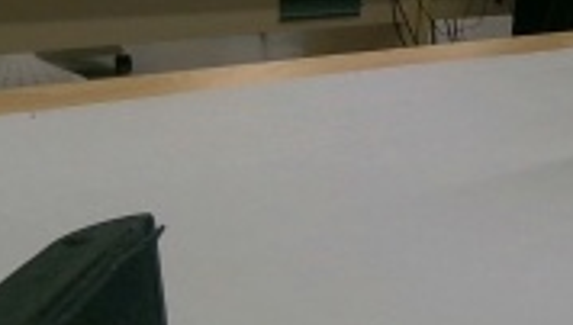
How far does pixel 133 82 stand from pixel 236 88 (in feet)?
0.325

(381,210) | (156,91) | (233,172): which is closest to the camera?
(381,210)

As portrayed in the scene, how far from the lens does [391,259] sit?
28.6 cm

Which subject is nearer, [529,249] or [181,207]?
[529,249]

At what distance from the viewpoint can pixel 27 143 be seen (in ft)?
1.242

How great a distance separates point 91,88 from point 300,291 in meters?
0.292

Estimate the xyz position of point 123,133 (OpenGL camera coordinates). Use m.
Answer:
(-0.084, 0.015, -0.393)

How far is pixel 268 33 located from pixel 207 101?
1.207 m

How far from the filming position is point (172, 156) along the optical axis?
1.214ft

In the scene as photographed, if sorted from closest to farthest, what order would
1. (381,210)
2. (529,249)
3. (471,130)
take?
(529,249)
(381,210)
(471,130)

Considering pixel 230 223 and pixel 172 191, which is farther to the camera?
pixel 172 191

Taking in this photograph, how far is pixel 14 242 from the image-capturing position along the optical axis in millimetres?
295

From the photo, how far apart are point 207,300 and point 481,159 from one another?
0.600 feet

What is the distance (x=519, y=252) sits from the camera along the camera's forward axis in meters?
0.289

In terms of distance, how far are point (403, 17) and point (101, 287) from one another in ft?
5.687

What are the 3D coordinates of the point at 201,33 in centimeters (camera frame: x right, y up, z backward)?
(-17.2, 27.2, -155.7)

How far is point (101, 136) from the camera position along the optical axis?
15.32 inches

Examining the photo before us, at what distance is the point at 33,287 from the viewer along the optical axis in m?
0.076

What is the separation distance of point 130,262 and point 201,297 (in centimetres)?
18.3

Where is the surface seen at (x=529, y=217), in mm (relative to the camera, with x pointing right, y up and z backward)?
(115, -26, -318)

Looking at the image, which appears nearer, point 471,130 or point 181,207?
point 181,207

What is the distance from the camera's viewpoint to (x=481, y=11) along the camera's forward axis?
5.976 ft

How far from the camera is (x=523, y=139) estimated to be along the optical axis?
0.398m
